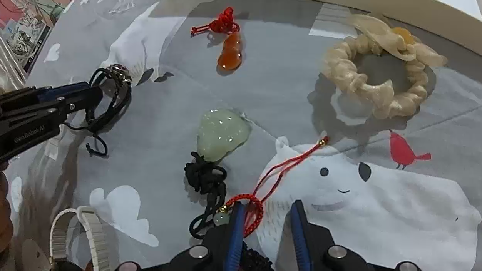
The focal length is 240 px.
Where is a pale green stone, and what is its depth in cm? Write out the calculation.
Pixel: (223, 131)
Edges: (197, 147), (239, 117)
Apparent size = √((239 - 197)² + (147 - 117)²) = 52 px
Actual size ≈ 3.3 cm
Depth = focal length × actual size / apparent size = 240 × 3.3 / 52 = 15.2 cm
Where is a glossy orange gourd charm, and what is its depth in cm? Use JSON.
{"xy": [230, 58], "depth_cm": 15.6}
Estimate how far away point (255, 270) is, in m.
0.11
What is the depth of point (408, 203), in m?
0.11
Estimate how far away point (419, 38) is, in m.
0.14
